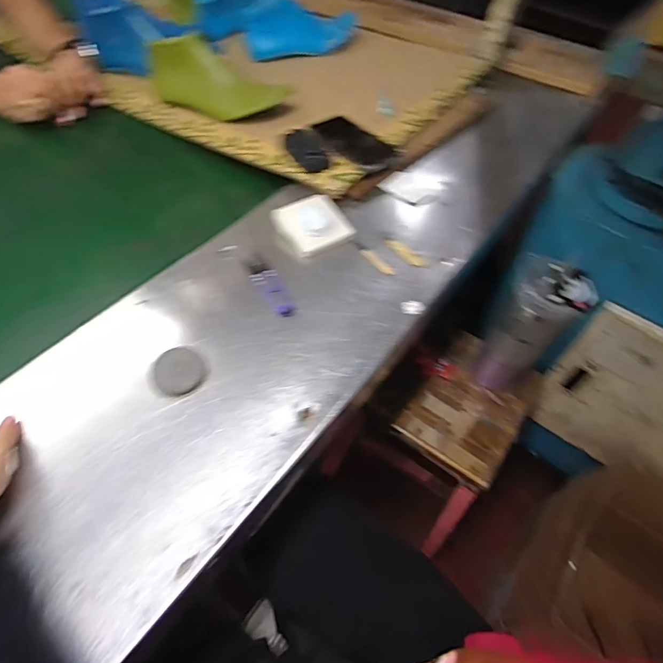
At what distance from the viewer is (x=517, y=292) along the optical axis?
61.3cm

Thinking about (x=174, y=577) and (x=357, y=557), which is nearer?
(x=174, y=577)

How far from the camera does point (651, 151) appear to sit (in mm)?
566

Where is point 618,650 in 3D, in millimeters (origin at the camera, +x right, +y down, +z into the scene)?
(719, 802, 1038)

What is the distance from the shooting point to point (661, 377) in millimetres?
723

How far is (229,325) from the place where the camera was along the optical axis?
50.0cm

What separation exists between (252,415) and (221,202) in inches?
15.25

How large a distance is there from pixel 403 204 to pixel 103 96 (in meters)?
0.609

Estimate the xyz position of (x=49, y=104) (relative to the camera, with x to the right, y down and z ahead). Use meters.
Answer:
(-0.483, -0.386, 0.735)

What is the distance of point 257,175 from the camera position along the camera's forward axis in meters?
0.674

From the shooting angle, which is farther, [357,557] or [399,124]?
[399,124]

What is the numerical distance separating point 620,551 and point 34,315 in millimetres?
1297

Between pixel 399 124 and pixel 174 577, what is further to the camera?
pixel 399 124

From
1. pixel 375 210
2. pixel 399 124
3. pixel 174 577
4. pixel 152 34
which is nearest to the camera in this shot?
pixel 174 577

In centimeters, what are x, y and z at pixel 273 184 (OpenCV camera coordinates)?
(-8.9, -22.4, 65.9)

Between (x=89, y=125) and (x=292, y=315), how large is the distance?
1.983ft

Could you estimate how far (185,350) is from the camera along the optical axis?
1.489 feet

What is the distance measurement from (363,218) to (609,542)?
100.2 cm

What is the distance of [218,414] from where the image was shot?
42.8 cm

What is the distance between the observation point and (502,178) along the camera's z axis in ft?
2.337

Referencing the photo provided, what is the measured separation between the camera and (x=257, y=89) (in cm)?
76.0

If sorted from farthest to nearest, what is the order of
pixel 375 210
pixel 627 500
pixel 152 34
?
1. pixel 627 500
2. pixel 152 34
3. pixel 375 210

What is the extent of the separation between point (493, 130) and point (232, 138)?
473 mm
